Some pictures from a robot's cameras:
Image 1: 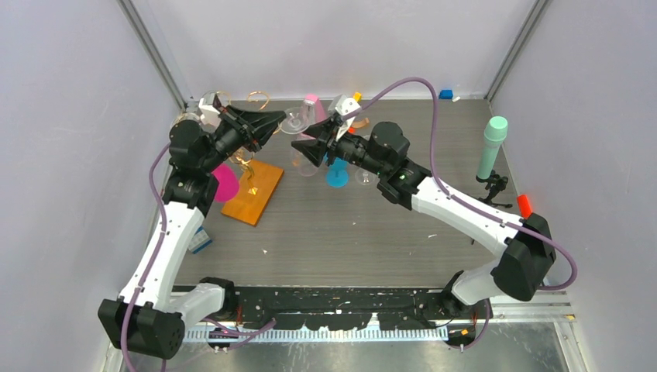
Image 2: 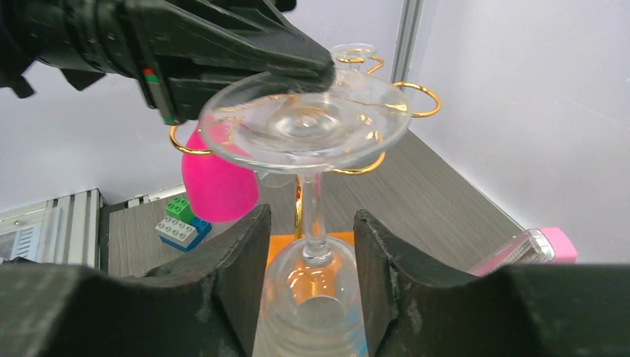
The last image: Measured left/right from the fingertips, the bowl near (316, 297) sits 0.1 inches to the right.
